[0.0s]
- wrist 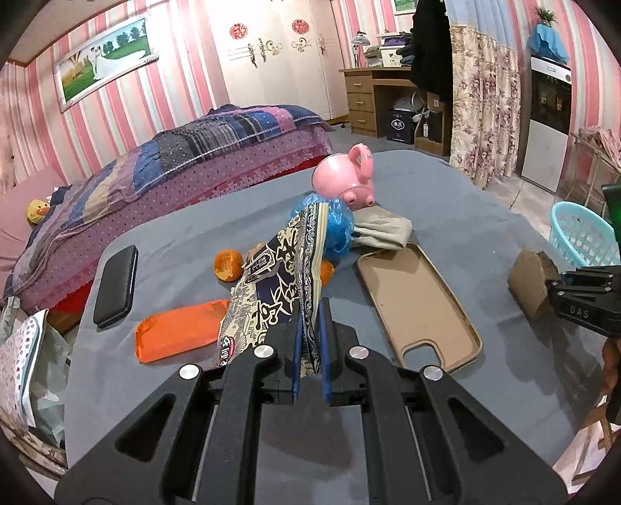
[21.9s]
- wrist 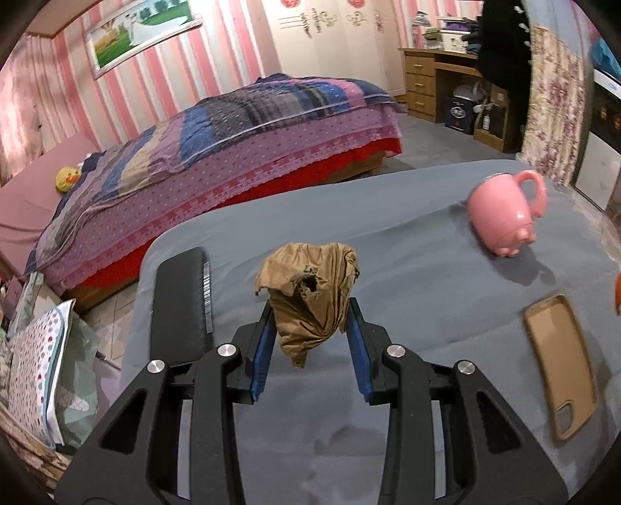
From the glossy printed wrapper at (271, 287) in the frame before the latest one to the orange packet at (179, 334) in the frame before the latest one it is 5.8 inches.
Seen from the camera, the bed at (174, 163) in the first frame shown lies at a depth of 36.0 inches.
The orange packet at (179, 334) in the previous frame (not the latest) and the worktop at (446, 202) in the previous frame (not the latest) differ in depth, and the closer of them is the orange packet.
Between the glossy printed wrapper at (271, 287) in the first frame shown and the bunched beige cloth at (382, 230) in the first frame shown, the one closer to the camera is the glossy printed wrapper.
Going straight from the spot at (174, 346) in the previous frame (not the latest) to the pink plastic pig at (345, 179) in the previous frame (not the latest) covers 10.6 inches.
